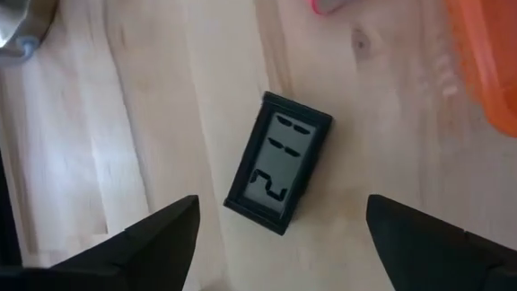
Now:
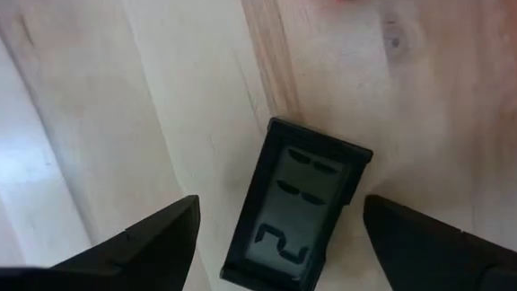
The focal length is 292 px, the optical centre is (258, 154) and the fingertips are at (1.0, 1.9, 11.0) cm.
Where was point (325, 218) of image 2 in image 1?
[299, 167]
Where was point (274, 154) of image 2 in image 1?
[266, 117]
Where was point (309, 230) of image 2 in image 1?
[288, 175]
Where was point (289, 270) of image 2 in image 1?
[273, 206]
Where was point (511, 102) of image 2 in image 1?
[447, 88]
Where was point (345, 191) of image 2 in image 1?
[314, 147]
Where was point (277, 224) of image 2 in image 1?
[266, 169]
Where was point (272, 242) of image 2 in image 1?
[262, 183]
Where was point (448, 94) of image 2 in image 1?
[399, 81]
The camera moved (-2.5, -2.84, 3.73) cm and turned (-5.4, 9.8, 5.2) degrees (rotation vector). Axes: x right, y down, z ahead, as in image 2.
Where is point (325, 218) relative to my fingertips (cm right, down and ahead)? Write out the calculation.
In image 1: (299, 167)
Lens distortion: small
Without the rotation = (299, 167) rotated by (5.4, -9.8, -5.2) degrees = (249, 138)
Parallax in y = 138 - 218 = -80 px
Pixels from centre = 138 - 154 = -16 px
Depth = (focal length × move down - pixels from centre × move ahead) / parallax = (292 × (-2.84) - (-16) × 3.73) / (-80) = (-829.28 - (-59.68)) / (-80) = -769.6 / (-80) = 9.6 cm
Right of the camera = (x - centre x) × depth / focal length = (325 - 258) × 9.6 / 292 = 2.2 cm
Down from the camera = (y - centre y) × depth / focal length = (218 - 154) × 9.6 / 292 = 2.1 cm
From the fingertips = (right, down, depth) - fingertips = (2.2, 2.1, 9.6) - (1.0, 1.9, 11.0) = (1.2, 0.2, -1.4) cm
Between the fingers? yes
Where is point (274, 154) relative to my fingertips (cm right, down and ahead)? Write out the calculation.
In image 1: (266, 117)
Lens distortion: small
Without the rotation = (266, 117) rotated by (5.4, -9.8, -5.2) degrees = (211, 90)
Parallax in y = 90 - 154 = -64 px
Pixels from centre = 90 - 154 = -64 px
Depth = (focal length × move down - pixels from centre × move ahead) / parallax = (292 × (-2.84) - (-64) × 3.73) / (-64) = (-829.28 - (-238.72)) / (-64) = -590.56 / (-64) = 9.2 cm
Right of the camera = (x - centre x) × depth / focal length = (274 - 258) × 9.2 / 292 = 0.5 cm
Down from the camera = (y - centre y) × depth / focal length = (154 - 154) × 9.2 / 292 = 0.0 cm
From the fingertips = (right, down, depth) - fingertips = (0.5, 0.0, 9.2) - (1.0, 1.9, 11.0) = (-0.5, -1.9, -1.8) cm
Between the fingers? no
